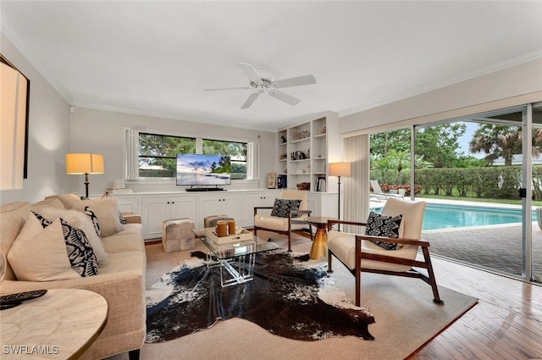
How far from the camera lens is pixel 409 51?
2320mm

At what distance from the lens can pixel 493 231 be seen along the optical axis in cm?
354

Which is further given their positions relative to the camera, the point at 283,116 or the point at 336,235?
the point at 283,116

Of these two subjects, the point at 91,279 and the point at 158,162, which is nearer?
the point at 91,279

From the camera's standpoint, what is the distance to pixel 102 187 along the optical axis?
161 inches

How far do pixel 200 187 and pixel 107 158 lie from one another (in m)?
1.68

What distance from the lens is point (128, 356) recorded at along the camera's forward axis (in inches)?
59.4

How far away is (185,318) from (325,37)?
2.64m

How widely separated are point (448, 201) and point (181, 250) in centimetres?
428

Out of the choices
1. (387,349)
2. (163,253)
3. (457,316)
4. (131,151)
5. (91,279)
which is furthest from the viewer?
(131,151)

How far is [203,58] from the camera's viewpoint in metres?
2.44

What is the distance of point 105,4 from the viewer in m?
1.70

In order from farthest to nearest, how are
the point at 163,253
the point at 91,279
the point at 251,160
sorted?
the point at 251,160 > the point at 163,253 > the point at 91,279

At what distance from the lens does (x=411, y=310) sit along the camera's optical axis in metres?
1.98

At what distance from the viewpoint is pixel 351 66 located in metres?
2.63

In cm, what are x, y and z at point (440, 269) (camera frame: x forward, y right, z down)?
(285, 206, 109)

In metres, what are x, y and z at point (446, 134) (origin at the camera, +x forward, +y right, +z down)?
(3.42, 2.56, -0.67)

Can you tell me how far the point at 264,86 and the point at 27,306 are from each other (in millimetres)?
2600

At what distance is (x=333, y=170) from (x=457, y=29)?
247 centimetres

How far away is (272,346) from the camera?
61.1 inches

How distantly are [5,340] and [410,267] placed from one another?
100.0 inches

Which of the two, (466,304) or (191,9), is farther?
(466,304)

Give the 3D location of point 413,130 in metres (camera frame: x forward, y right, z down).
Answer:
(3.53, 2.15, -0.74)
